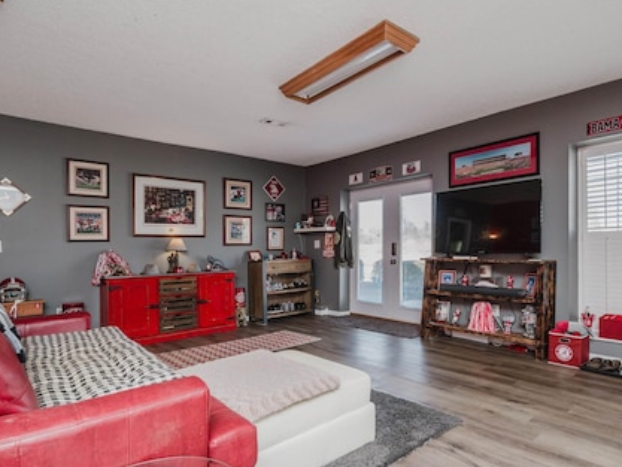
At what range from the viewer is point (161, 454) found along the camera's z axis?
128 centimetres

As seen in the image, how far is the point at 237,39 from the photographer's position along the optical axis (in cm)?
306

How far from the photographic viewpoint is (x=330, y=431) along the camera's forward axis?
195 cm

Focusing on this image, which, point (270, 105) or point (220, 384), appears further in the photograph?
point (270, 105)

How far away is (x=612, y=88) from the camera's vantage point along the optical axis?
3457 millimetres

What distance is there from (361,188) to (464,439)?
186 inches

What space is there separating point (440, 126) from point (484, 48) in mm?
1969

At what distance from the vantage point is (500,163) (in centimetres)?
435

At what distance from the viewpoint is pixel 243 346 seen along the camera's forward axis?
4527 mm

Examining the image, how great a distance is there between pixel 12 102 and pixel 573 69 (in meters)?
5.50

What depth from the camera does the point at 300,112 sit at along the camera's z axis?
4.56 metres

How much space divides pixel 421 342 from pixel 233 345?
223 cm

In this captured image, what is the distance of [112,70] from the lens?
368 centimetres

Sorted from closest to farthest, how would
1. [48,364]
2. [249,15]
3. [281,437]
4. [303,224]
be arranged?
[281,437], [48,364], [249,15], [303,224]

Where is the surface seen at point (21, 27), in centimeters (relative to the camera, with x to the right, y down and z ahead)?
(-194, -139, 305)

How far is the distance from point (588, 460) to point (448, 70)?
10.1 feet

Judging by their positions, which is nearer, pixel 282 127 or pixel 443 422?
pixel 443 422

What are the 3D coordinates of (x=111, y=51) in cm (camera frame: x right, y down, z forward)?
(-151, -139, 333)

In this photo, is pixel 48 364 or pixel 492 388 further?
pixel 492 388

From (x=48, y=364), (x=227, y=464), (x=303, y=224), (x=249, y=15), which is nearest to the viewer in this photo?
(x=227, y=464)

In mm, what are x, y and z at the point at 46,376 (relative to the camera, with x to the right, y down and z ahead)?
(-1217, 681, 1951)

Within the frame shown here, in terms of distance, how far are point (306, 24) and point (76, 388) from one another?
2.54 meters

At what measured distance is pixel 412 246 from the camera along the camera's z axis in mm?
5723
